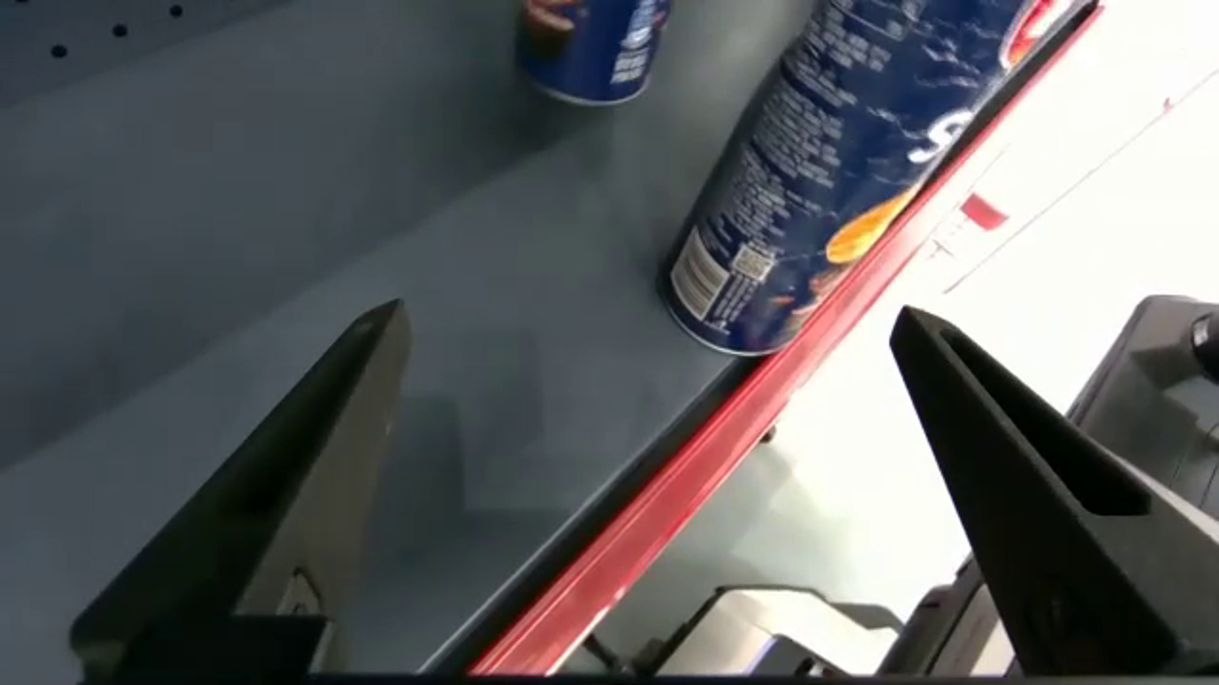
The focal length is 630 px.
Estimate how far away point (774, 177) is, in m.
0.18
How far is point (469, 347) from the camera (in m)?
0.24
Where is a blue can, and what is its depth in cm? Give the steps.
Position in the image: (585, 39)
Edge pixels: (517, 52), (654, 52)
Apparent size = 654 - 517 = 137 px
Physical size ≈ 6.3 cm
Depth = focal length * physical size / apparent size = 630 * 6.3 / 137 = 29.0 cm
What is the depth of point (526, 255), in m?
0.26
